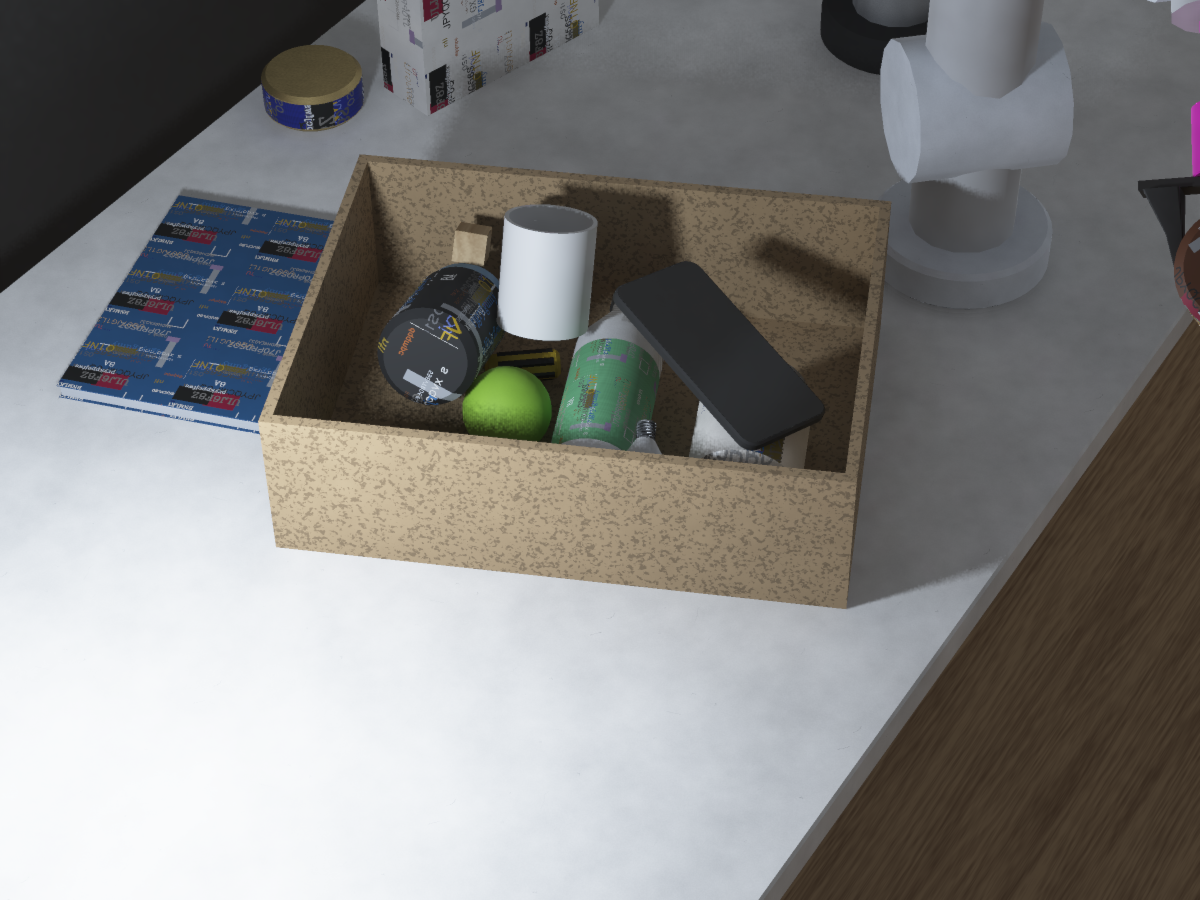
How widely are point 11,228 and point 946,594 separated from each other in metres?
0.90

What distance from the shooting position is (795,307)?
1.93m

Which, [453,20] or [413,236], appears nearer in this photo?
[413,236]

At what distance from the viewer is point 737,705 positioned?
165.9cm

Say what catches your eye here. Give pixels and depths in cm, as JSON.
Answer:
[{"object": "jar", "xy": [442, 335], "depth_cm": 177.4}, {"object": "book", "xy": [202, 315], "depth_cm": 193.4}]

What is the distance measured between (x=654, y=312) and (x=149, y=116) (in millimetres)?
697

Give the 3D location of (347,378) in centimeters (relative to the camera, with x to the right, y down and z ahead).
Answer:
(-18.9, -5.4, 189.3)

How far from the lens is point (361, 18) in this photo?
224.7cm

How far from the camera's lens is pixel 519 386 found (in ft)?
5.88

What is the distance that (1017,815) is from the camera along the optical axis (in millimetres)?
2710

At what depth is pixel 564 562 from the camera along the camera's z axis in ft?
5.68

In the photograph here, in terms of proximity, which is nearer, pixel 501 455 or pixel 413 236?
pixel 501 455

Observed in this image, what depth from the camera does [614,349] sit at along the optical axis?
1.81 metres

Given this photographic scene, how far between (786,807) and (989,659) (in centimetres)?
131.7

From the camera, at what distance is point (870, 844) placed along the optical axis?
8.805 ft

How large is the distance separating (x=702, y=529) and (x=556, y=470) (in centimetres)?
10.6

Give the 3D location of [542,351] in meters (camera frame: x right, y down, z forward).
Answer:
(-0.043, -0.073, 1.878)

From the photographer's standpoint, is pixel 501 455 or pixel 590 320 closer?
pixel 501 455
